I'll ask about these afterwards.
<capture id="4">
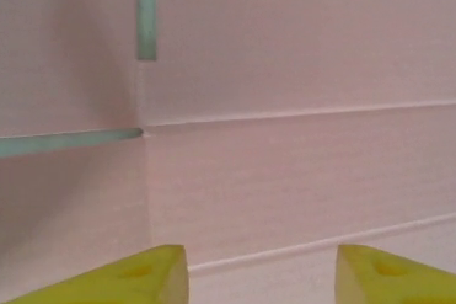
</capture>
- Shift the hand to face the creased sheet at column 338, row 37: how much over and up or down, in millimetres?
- 24 mm right, 21 mm up
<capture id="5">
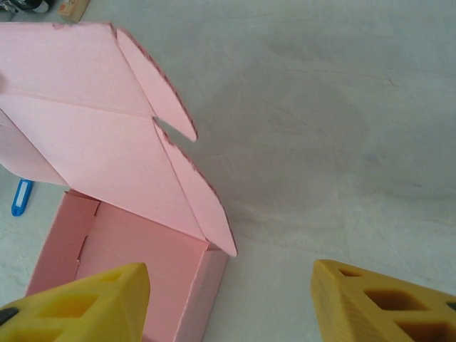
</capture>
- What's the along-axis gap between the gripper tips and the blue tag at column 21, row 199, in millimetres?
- 209 mm
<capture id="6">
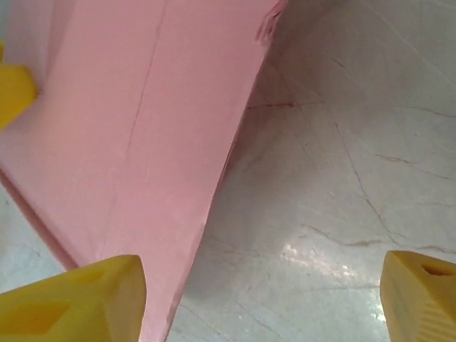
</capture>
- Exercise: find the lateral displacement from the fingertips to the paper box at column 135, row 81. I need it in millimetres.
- 42 mm left
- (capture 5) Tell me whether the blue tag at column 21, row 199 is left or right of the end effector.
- left
